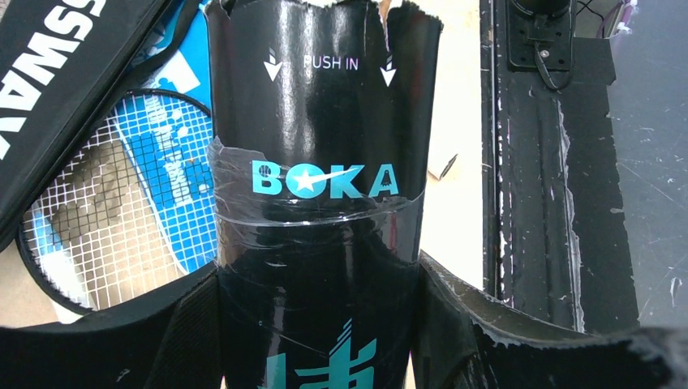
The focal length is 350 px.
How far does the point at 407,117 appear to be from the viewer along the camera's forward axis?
0.083m

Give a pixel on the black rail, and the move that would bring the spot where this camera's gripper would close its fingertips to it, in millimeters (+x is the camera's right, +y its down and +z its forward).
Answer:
(552, 203), offset (201, -20, 182)

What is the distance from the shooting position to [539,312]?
0.975 feet

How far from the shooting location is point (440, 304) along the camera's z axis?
90 mm

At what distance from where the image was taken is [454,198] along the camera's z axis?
1.127 feet

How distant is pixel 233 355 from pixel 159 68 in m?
0.420

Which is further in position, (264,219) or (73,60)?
(73,60)

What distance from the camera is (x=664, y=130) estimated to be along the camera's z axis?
1.140 feet

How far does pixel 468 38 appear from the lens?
1.366 feet

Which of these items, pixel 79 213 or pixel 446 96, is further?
pixel 446 96

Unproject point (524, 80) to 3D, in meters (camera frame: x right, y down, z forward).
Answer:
(0.195, -0.130, 0.384)

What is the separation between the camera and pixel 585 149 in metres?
0.346

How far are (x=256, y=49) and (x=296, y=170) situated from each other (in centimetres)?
2.7

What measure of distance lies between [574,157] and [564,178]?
0.087ft

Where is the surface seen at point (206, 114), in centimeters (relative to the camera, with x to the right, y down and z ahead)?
(-15.2, -8.9, 37.1)

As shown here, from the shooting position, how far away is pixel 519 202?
1.097 feet

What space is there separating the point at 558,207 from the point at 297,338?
1.057ft

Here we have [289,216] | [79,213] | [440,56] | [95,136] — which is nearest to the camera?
[289,216]
